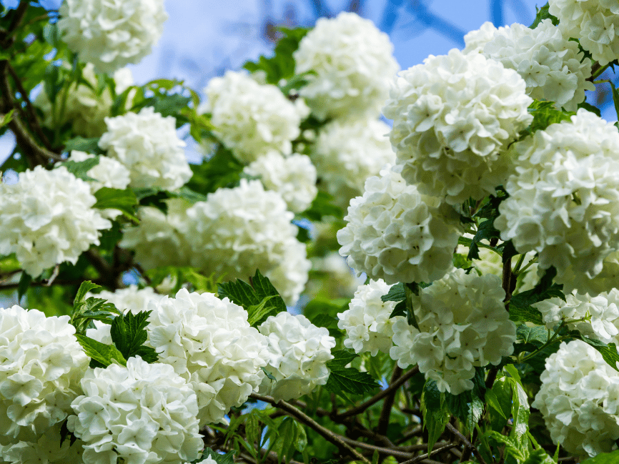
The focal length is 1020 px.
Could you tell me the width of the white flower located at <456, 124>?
7.2 cm
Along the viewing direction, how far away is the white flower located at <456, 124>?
48.2 cm
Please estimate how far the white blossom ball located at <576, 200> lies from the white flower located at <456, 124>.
6.6 cm
